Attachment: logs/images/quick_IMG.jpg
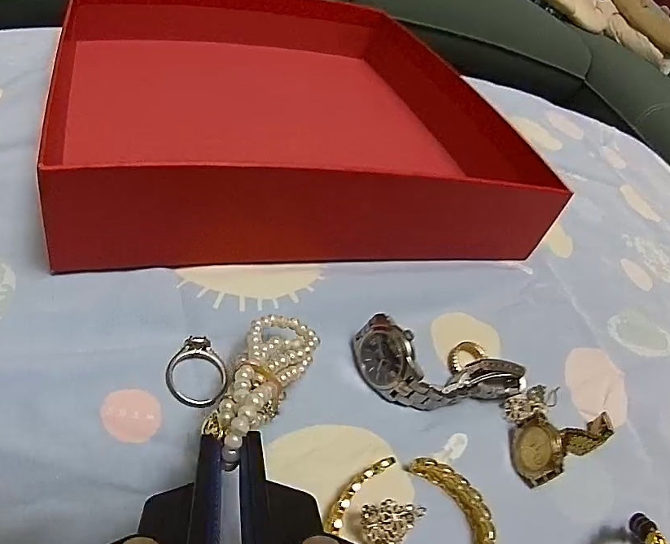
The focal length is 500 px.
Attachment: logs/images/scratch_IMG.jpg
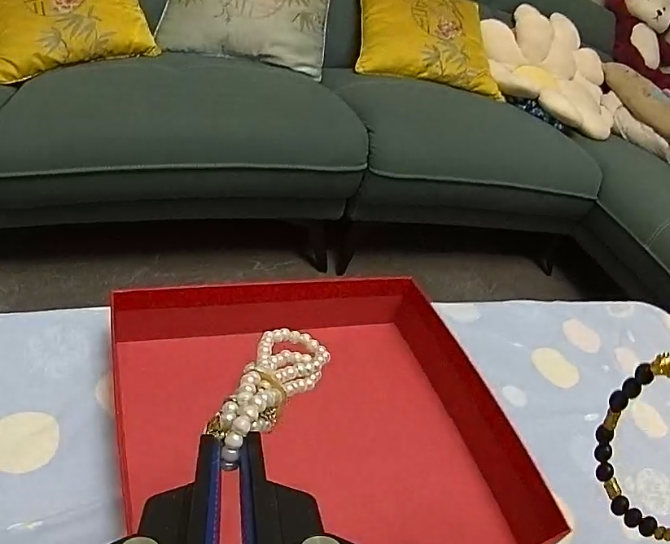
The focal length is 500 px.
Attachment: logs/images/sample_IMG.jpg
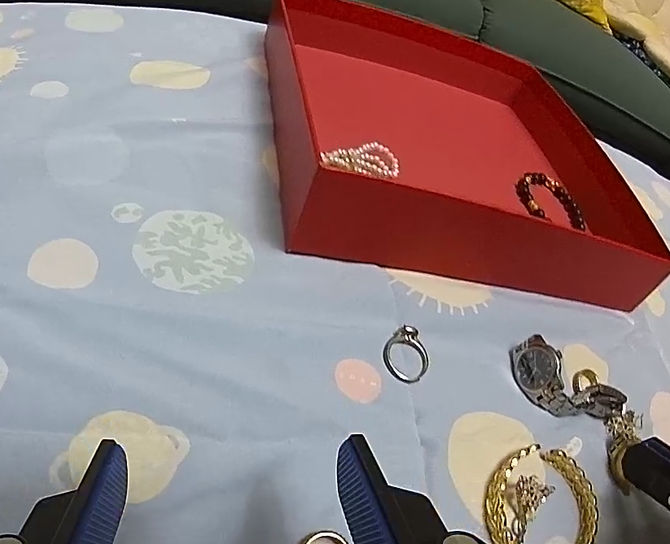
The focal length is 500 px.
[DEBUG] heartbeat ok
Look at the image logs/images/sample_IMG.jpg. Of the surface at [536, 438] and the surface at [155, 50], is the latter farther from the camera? yep
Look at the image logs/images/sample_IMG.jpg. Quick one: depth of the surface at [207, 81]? 304 mm
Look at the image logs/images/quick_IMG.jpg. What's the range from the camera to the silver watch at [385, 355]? 178 mm
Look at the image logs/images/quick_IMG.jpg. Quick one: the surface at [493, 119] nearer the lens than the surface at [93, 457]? nope
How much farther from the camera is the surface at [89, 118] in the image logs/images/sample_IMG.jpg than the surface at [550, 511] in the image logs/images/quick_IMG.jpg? 82 mm
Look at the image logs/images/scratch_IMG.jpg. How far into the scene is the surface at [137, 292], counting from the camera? 326 mm
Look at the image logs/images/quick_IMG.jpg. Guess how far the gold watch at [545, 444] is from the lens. 170 mm
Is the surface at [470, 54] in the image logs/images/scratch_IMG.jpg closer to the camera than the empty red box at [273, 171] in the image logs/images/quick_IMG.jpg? nope
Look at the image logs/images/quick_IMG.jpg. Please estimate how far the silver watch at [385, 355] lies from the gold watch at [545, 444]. 71 mm
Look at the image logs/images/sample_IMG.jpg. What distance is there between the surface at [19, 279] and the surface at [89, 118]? 119 mm
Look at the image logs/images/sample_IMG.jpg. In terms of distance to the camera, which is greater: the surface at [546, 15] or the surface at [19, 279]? the surface at [546, 15]
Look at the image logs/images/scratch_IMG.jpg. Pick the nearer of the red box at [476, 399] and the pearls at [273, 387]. the pearls
